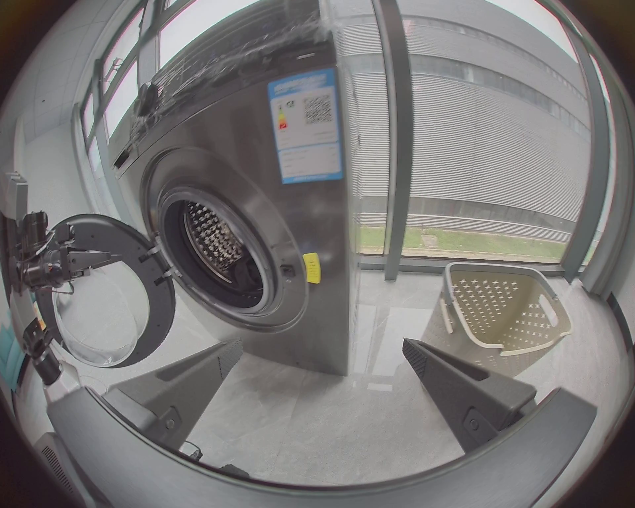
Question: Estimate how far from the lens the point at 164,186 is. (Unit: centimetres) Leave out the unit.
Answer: 24.2

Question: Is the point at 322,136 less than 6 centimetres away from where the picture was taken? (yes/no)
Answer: no

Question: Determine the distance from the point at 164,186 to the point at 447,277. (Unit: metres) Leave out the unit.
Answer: 0.642

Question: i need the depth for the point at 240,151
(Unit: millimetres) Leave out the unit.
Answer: 173

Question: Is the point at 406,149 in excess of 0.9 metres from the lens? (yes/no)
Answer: no

